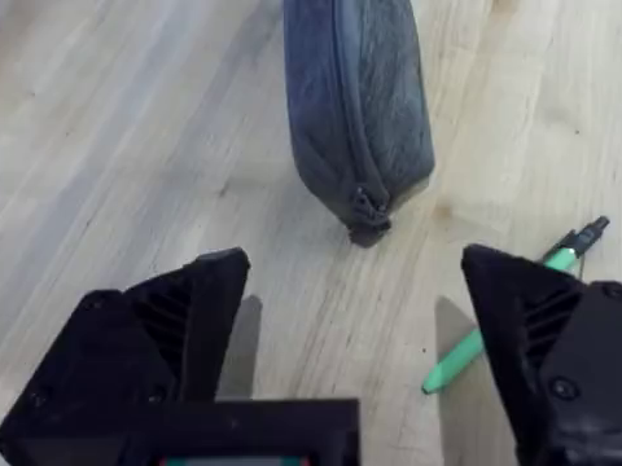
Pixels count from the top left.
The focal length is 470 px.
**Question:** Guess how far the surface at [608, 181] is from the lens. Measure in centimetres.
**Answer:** 27.8 cm from the camera.

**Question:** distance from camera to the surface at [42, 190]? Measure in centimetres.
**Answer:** About 28.4 cm from the camera.

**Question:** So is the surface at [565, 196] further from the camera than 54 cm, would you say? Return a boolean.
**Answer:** false

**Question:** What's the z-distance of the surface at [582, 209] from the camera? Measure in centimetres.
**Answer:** The depth is 27.2 cm.

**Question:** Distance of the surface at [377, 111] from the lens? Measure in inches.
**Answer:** It's about 8.5 in away.

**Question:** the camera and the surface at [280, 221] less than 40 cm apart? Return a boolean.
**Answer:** true

